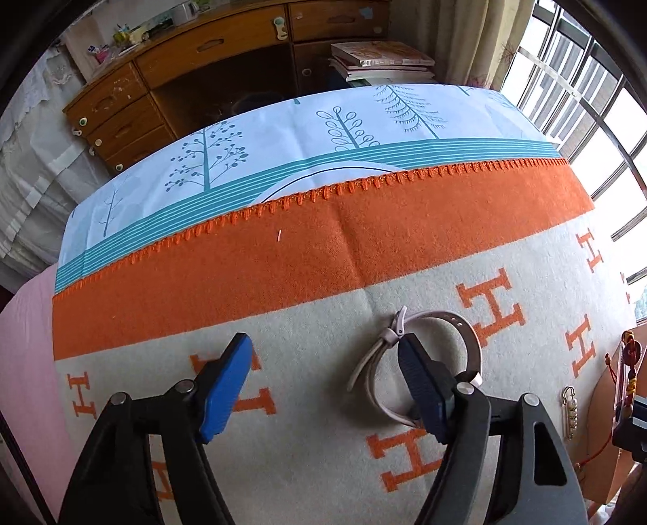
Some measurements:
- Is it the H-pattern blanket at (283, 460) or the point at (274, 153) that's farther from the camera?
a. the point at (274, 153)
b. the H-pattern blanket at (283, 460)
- a
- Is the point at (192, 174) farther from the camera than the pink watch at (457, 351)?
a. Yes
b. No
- a
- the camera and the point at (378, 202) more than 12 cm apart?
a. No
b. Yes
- b
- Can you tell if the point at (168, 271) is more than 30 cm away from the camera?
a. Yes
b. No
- b
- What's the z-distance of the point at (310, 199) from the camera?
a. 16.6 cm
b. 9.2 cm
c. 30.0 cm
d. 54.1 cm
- a
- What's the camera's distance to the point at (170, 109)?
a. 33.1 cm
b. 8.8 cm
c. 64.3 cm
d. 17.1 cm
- c
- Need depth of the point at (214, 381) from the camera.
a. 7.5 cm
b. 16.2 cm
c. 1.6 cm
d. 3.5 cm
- a
